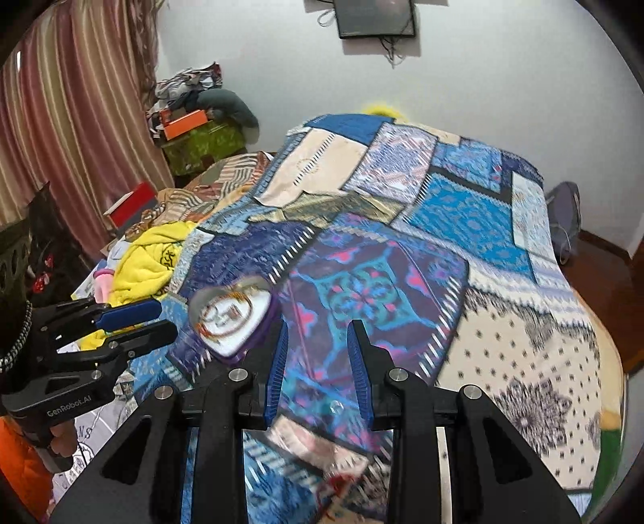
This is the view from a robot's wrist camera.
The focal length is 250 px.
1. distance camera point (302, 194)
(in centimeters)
approximately 54.2 cm
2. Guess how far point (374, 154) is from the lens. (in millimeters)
approximately 589 mm
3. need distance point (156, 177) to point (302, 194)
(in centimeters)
approximately 154.5 cm
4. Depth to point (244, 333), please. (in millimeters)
approximately 224 mm
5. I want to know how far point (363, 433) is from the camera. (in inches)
approximately 6.9 in
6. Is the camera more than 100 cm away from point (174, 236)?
no
